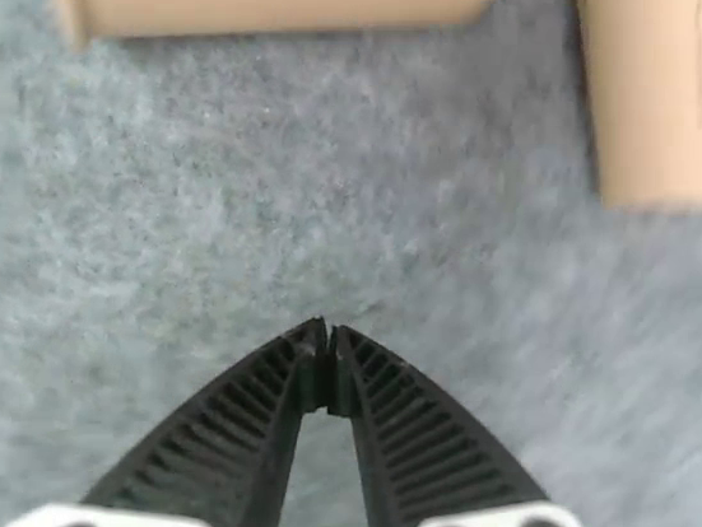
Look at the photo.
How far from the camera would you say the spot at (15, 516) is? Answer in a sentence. The z-distance from the camera to the spot at (15, 516) is 0.127 m.
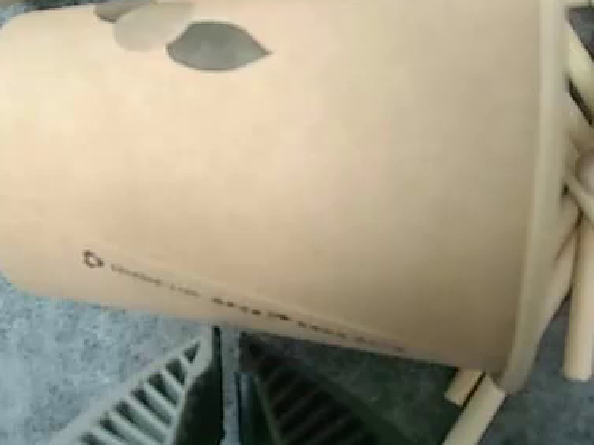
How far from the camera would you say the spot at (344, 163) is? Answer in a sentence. The z-distance from the camera to the spot at (344, 163) is 0.093 m.
